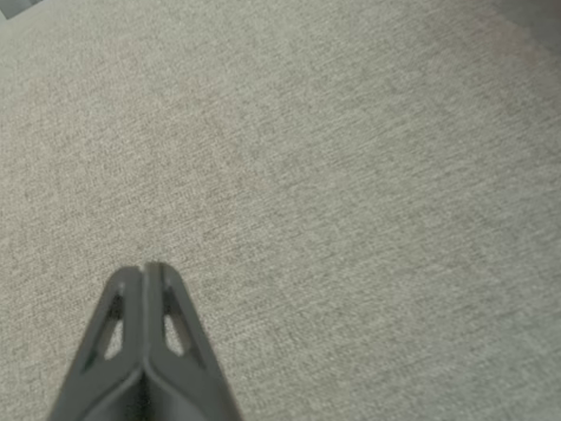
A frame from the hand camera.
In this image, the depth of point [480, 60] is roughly 7.9 inches.
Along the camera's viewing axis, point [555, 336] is 5.7 inches out.
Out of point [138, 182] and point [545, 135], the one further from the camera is point [138, 182].
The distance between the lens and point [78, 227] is 7.8 inches.
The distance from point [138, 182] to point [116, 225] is 0.8 inches.
